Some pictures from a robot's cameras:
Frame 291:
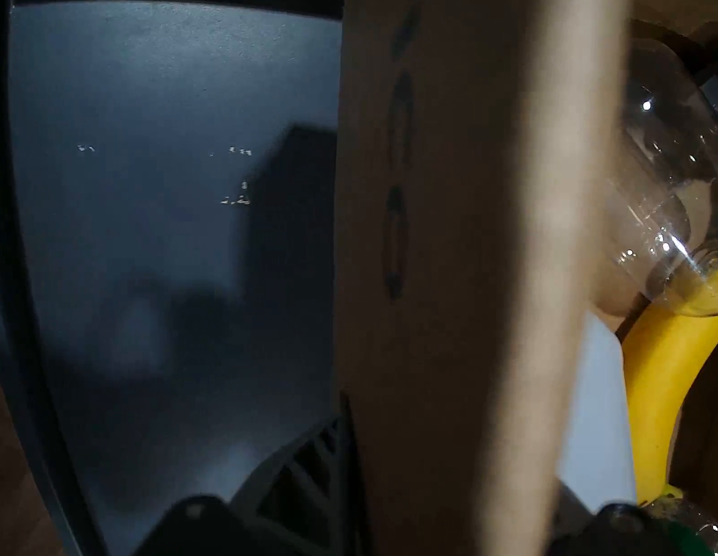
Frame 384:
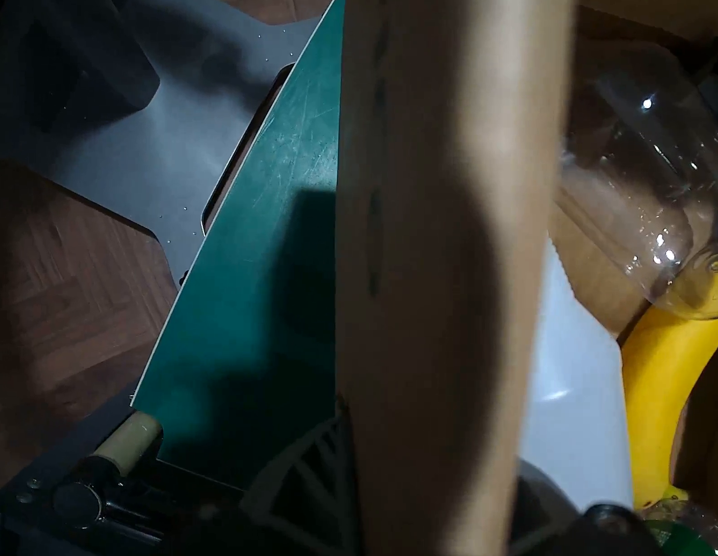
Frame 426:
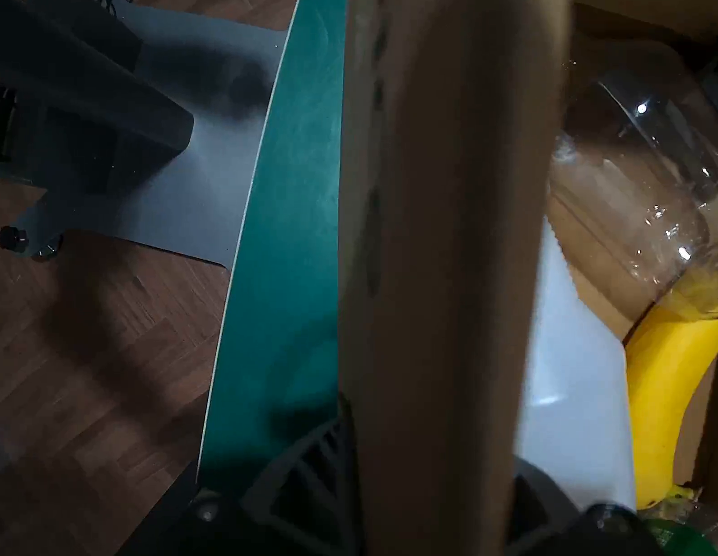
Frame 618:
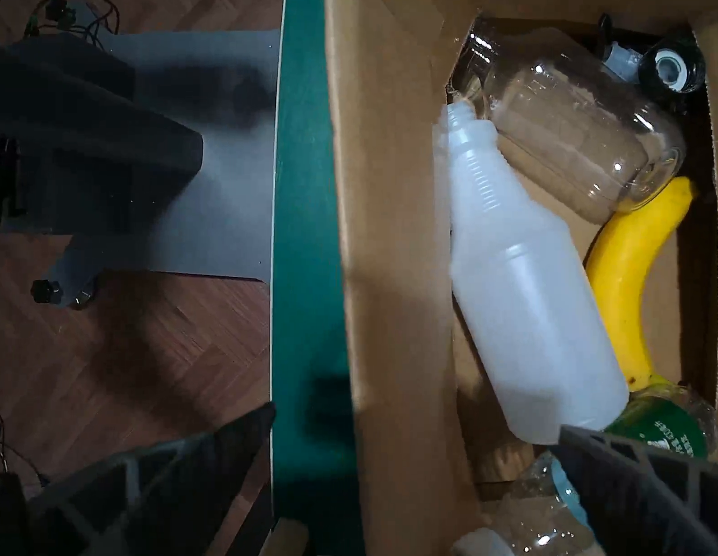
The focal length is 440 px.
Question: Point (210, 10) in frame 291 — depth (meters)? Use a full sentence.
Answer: By my estimate, point (210, 10) in frame 291 is 0.269 metres from the camera.

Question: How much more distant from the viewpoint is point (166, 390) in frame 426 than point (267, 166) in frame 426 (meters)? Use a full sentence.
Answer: Point (166, 390) in frame 426 is more remote from the camera than point (267, 166) in frame 426 by 0.840 metres.

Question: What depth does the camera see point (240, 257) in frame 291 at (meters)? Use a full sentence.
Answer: Along the camera's viewing axis, point (240, 257) in frame 291 is 0.324 metres out.

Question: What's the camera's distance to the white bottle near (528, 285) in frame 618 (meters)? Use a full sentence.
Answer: The distance from the camera to the white bottle near (528, 285) in frame 618 is 0.209 metres.

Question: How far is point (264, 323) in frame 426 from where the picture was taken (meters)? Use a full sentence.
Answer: The camera sees point (264, 323) in frame 426 at a depth of 0.342 metres.

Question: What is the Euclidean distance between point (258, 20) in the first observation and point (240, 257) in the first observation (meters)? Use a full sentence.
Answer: Between point (258, 20) in the first observation and point (240, 257) in the first observation, the distance is 0.158 metres.

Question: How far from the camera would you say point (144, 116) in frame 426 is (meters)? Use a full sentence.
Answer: The picture puts point (144, 116) in frame 426 at a depth of 0.816 metres.

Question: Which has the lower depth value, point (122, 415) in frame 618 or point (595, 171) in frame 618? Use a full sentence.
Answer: Of point (122, 415) in frame 618 and point (595, 171) in frame 618, the shallower in depth is point (595, 171) in frame 618.

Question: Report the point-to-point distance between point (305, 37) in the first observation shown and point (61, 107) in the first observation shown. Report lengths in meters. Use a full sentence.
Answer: The 3D distance between point (305, 37) in the first observation shown and point (61, 107) in the first observation shown comes to 0.159 metres.

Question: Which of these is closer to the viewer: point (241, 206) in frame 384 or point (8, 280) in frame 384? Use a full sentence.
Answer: For point (241, 206) in frame 384 versus point (8, 280) in frame 384, closer to the camera is point (241, 206) in frame 384.

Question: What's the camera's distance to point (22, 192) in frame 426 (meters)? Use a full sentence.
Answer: Point (22, 192) in frame 426 appears at a camera distance of 1.134 metres.

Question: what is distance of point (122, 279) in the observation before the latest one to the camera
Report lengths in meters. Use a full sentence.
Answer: From the lens, point (122, 279) in the observation before the latest one is about 1.146 metres away.

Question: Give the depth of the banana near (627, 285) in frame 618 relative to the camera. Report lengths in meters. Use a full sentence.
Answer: Seen from the camera, the banana near (627, 285) in frame 618 lies at a depth of 0.239 metres.

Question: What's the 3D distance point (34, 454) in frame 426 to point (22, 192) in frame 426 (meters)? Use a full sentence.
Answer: The direct distance between point (34, 454) in frame 426 and point (22, 192) in frame 426 works out to 0.749 metres.

